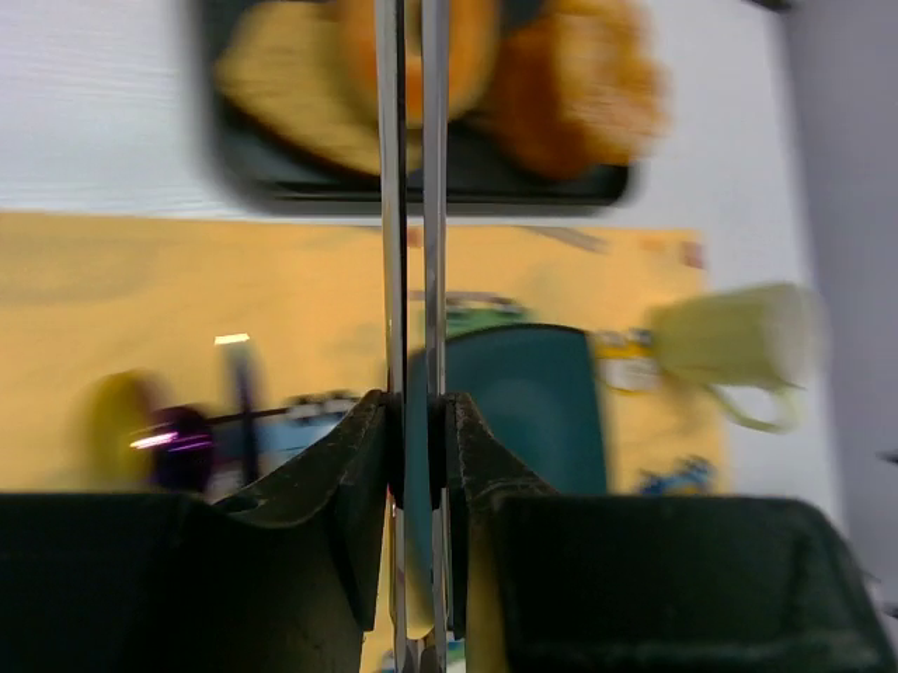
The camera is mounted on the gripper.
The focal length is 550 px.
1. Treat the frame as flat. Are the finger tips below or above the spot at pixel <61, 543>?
Above.
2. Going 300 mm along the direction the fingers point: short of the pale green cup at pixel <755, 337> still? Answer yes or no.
No.
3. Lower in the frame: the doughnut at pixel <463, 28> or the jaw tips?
The jaw tips.
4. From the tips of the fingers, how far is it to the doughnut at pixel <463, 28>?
237 mm.
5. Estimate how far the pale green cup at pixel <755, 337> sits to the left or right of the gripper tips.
Right 235 mm.
